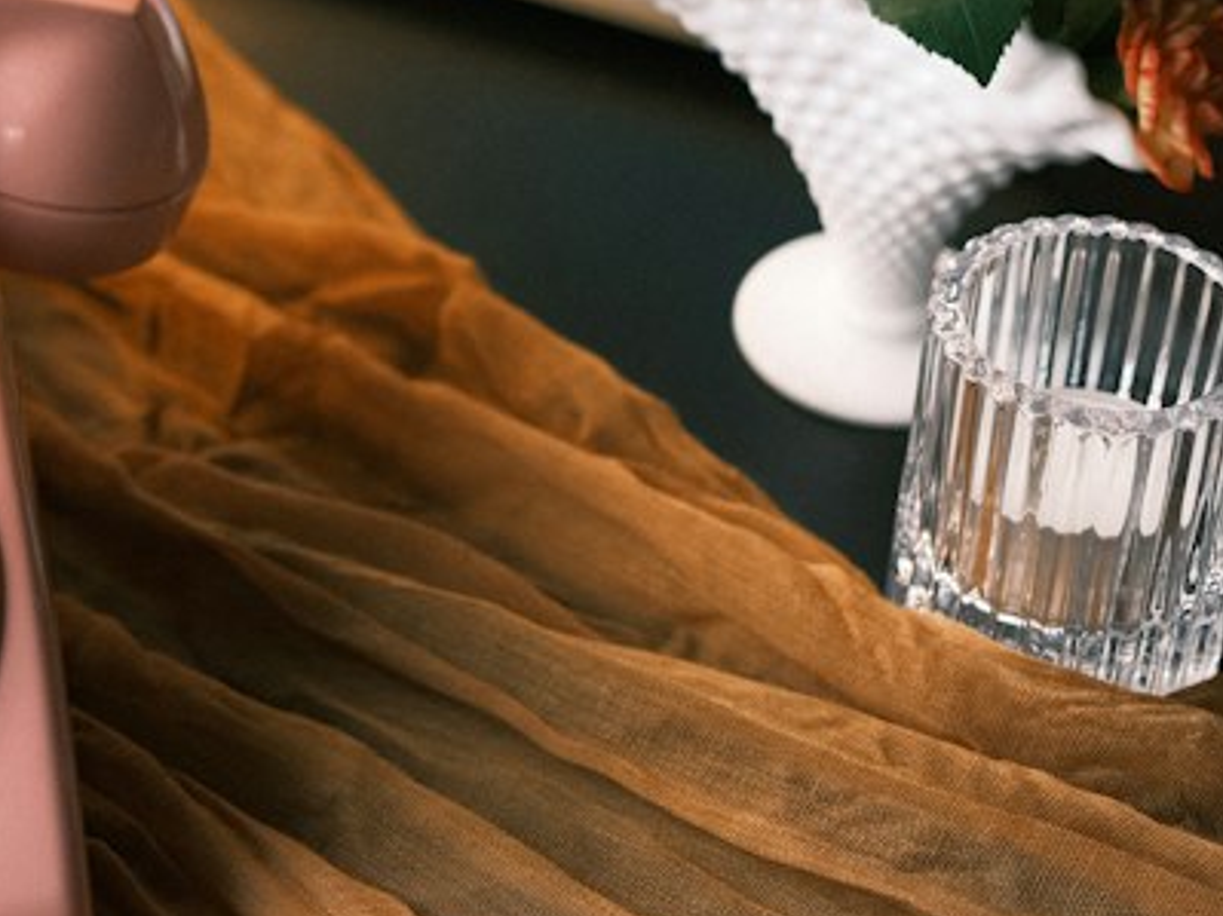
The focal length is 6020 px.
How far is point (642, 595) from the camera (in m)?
1.24
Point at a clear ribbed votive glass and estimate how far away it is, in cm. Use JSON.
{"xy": [1086, 448], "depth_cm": 121.4}
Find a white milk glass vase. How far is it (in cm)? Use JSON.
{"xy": [865, 154], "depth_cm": 128.2}
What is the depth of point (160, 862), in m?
1.18
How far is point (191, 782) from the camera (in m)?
1.19
